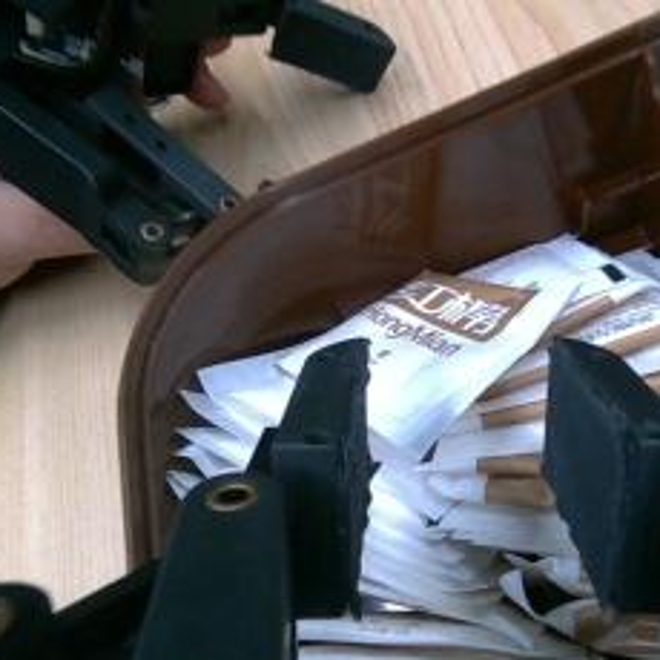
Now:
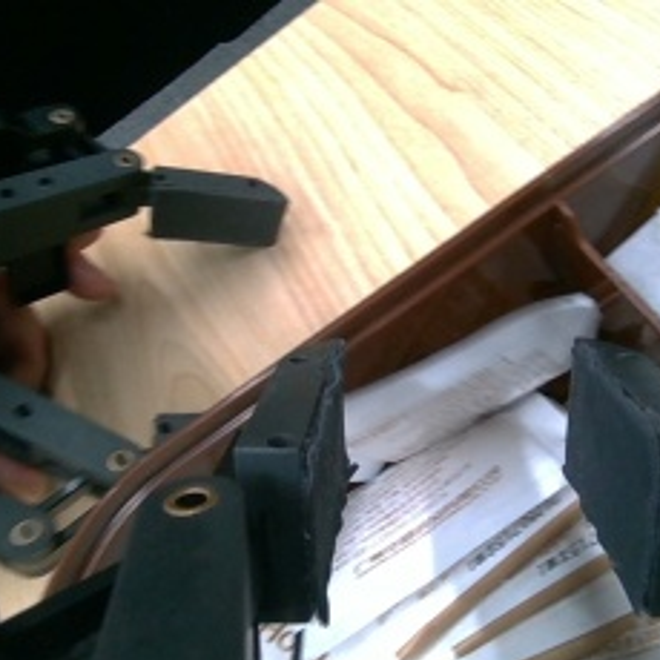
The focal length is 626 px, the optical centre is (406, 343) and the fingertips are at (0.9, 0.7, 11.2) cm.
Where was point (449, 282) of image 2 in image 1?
[528, 106]
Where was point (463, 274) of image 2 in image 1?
[542, 101]
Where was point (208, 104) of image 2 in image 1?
out of view
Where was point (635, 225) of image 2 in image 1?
out of view
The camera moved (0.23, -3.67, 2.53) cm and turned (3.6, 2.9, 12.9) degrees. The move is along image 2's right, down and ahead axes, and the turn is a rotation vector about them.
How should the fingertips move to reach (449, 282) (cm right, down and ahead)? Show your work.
Same point in image 1: (528, 106)
Lens distortion: small
Without the rotation = (528, 106) rotated by (-3.6, -2.9, -12.9) degrees = (443, 134)
Shift in y = 134 - 282 = -148 px
Pixels from centre = 134 - 343 = -209 px
Depth = (focal length * move down - pixels from centre * move ahead) / shift = (626 * (-3.67) - (-209) * 2.53) / (-148) = (-2297.42 - (-528.77)) / (-148) = -1768.65 / (-148) = 12.0 cm
Right of the camera = (x - centre x) * depth / focal length = (449 - 406) * 12.0 / 626 = 0.8 cm
Down from the camera = (y - centre y) * depth / focal length = (282 - 343) * 12.0 / 626 = -1.2 cm
Offset = (right, down, depth) - fingertips = (0.8, -1.2, 12.0) - (0.9, 0.7, 11.2) = (-0.1, -1.9, 0.8) cm
Between the fingers? maybe
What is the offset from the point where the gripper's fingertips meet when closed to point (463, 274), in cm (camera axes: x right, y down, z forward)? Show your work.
Same point in image 1: (542, 101)
Lens distortion: small
Without the rotation = (542, 101) rotated by (-3.6, -2.9, -12.9) degrees = (456, 127)
Shift in y = 127 - 274 = -147 px
Pixels from centre = 127 - 343 = -216 px
Depth = (focal length * move down - pixels from centre * move ahead) / shift = (626 * (-3.67) - (-216) * 2.53) / (-147) = (-2297.42 - (-546.48)) / (-147) = -1750.94 / (-147) = 11.9 cm
Right of the camera = (x - centre x) * depth / focal length = (463 - 406) * 11.9 / 626 = 1.1 cm
Down from the camera = (y - centre y) * depth / focal length = (274 - 343) * 11.9 / 626 = -1.3 cm
Offset = (right, down, depth) - fingertips = (1.1, -1.3, 11.9) - (0.9, 0.7, 11.2) = (0.2, -2.0, 0.7) cm
Between the fingers? maybe
